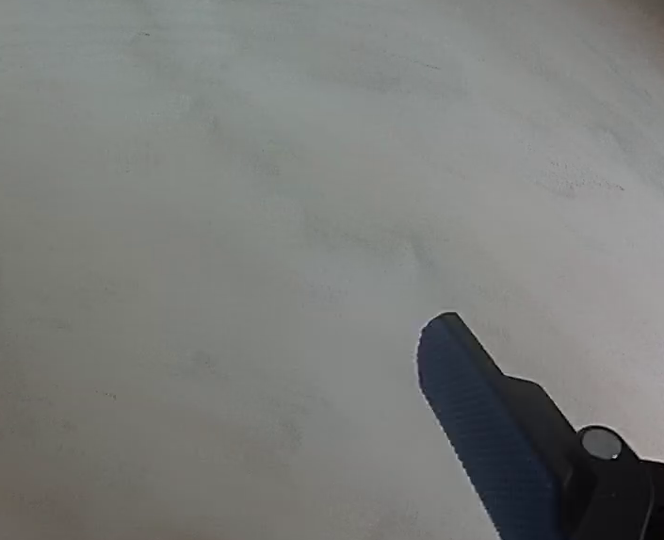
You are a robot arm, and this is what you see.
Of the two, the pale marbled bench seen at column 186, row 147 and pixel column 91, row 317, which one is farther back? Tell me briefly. The pale marbled bench seen at column 186, row 147, I'd say.
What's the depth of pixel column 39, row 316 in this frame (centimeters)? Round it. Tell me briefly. Roughly 23 cm from the viewpoint.
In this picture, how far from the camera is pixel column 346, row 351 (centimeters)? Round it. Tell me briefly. That's 26 cm.
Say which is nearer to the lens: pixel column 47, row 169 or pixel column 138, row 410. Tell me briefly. Pixel column 138, row 410 is the nearer one.
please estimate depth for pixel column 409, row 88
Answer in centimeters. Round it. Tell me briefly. That's 35 cm.
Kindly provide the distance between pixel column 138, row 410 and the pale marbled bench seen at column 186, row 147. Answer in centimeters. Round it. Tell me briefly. About 14 cm, straight-line.
